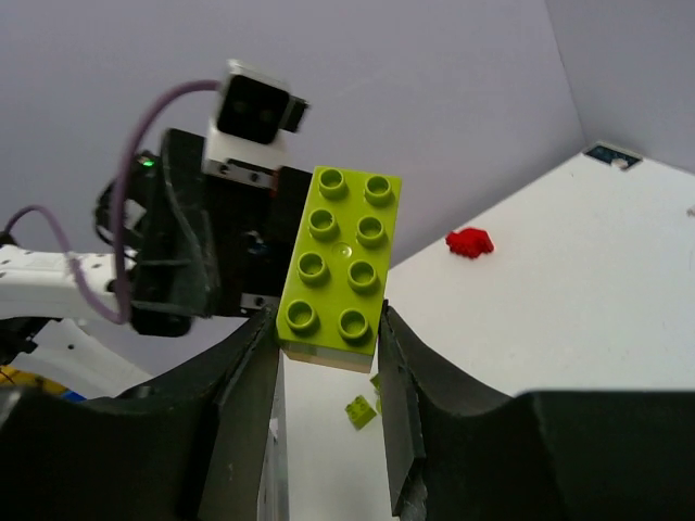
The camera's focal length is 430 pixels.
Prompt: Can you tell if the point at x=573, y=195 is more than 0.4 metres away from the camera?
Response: Yes.

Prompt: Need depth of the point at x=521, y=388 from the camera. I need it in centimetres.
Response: 49.4 centimetres.

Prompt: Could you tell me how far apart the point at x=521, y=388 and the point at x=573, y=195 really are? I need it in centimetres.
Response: 36.8 centimetres.

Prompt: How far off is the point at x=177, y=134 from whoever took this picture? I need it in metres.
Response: 0.237 metres.

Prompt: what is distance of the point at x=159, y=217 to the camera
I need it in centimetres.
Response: 23.3 centimetres.

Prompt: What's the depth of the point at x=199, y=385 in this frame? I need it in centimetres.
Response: 7.8 centimetres.

